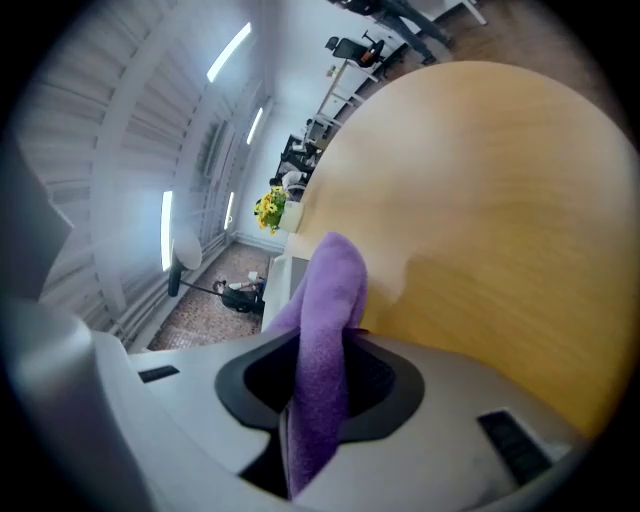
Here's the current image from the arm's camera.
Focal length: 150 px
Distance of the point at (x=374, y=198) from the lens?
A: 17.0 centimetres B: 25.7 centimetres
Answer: A
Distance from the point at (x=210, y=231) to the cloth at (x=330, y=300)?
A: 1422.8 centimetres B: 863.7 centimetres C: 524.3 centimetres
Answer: C
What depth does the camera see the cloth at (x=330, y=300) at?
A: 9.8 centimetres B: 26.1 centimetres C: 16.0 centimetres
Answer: A
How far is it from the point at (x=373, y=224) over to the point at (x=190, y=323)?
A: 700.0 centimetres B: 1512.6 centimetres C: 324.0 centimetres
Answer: C
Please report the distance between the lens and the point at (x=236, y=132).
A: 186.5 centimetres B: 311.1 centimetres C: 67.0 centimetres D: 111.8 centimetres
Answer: B
